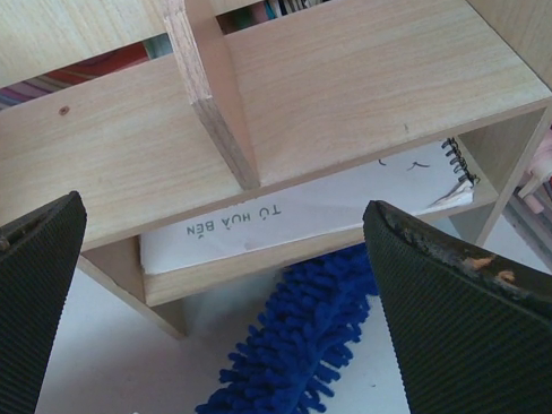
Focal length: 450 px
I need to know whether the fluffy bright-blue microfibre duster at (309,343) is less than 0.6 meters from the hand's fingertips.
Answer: Yes
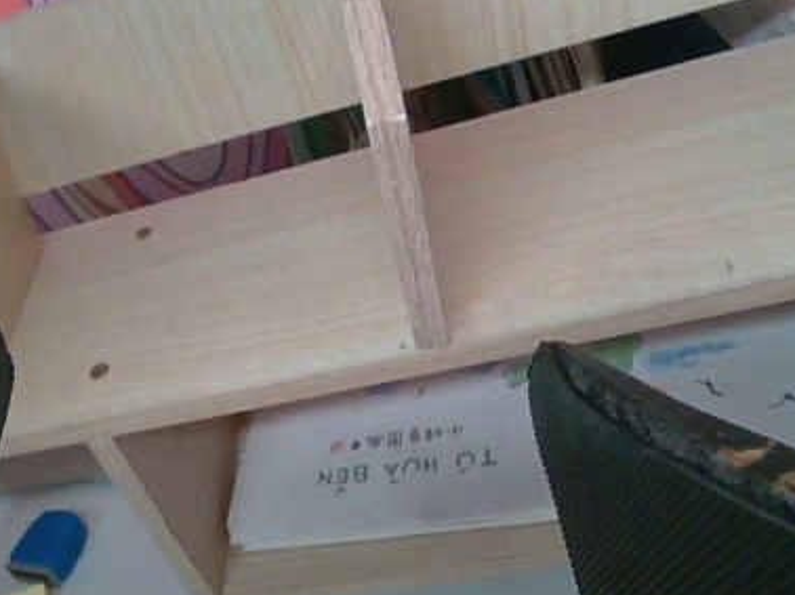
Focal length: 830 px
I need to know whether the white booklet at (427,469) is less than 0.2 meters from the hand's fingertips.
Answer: No
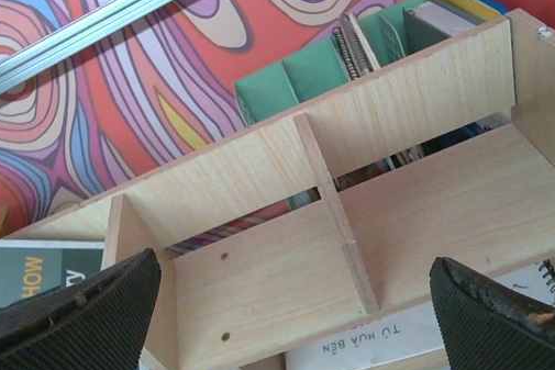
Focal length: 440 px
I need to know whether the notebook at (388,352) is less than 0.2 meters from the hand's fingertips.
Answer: No
